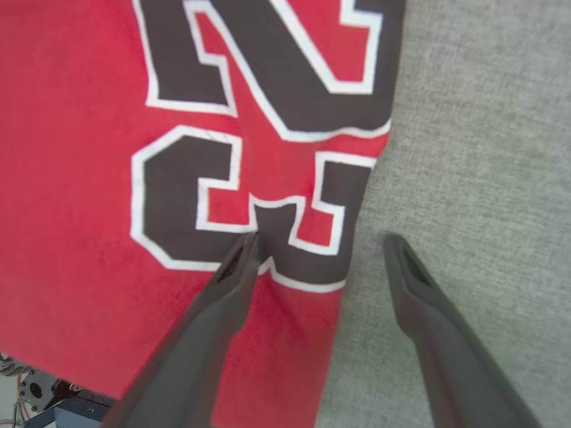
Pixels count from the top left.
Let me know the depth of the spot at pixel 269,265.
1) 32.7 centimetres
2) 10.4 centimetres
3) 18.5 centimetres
2) 10.4 centimetres
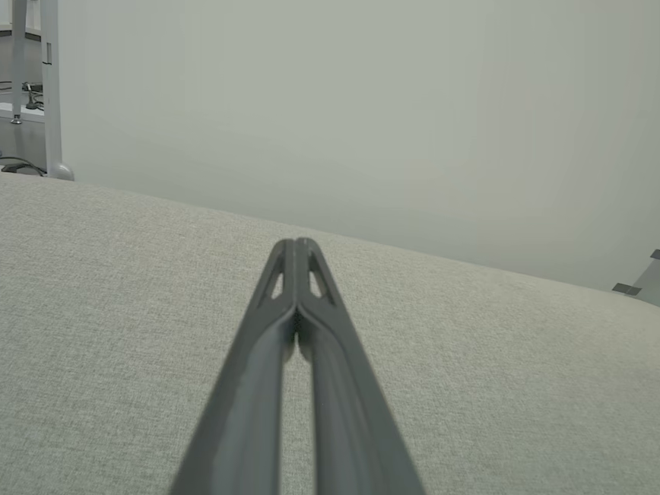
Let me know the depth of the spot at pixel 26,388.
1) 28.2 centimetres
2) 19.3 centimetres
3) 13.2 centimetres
2) 19.3 centimetres
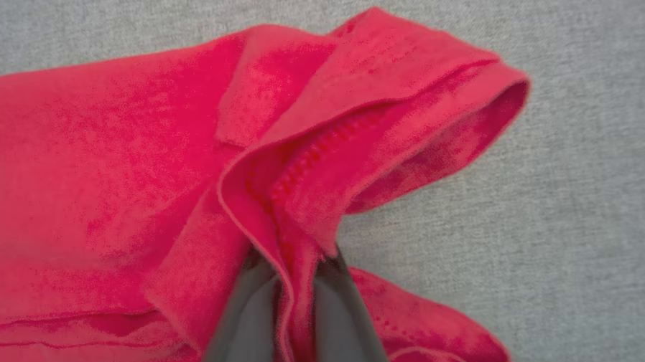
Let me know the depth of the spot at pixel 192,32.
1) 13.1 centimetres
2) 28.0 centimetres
1) 13.1 centimetres
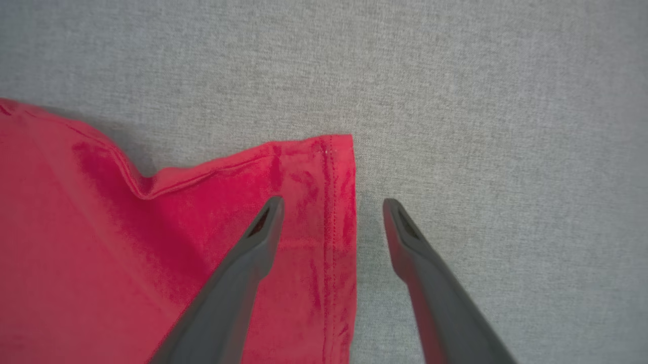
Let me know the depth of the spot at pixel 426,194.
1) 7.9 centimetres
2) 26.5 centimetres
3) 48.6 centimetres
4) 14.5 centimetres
4) 14.5 centimetres
